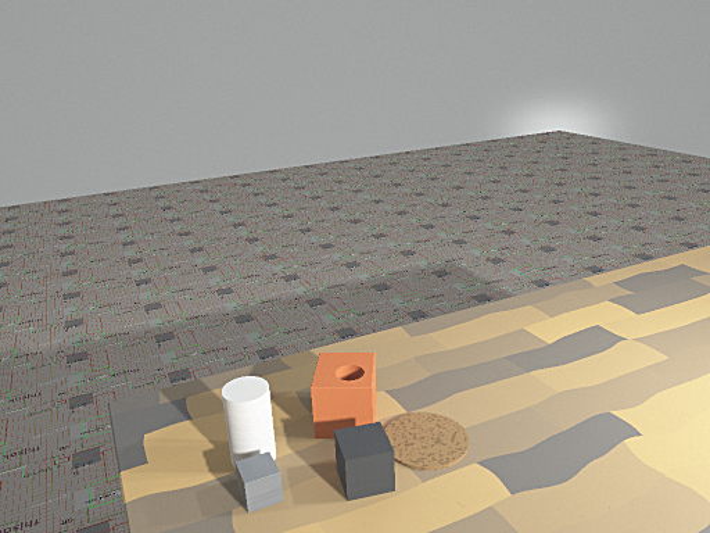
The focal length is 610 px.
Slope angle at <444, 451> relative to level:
0 deg
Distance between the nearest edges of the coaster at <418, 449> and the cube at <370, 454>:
0.01 m
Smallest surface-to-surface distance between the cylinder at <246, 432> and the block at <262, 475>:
0.02 m
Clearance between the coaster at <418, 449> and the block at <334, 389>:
0.01 m
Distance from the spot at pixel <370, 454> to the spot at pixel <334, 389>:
0.09 m
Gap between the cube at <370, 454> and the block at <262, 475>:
0.06 m
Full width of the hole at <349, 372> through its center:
0.03 m
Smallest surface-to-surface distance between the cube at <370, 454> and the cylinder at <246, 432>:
0.07 m
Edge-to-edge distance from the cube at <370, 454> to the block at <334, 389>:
0.03 m
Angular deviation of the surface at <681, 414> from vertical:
90 deg
